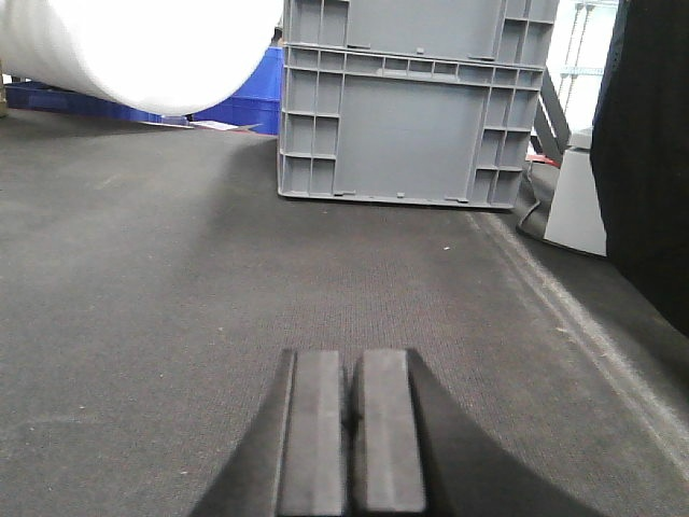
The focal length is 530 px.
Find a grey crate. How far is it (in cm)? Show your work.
Pixel: (415, 102)
Edges: (281, 121), (530, 136)
Size in the image = sqrt((530 - 281)^2 + (136 - 121)^2) = 249 px
Real size: about 39.1 cm
Distance = focal length * real size / size in the image = 530 * 39.1 / 249 = 83.2 cm
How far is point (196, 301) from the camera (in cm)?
50.3
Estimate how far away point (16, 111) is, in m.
1.316
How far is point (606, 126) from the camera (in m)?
0.494
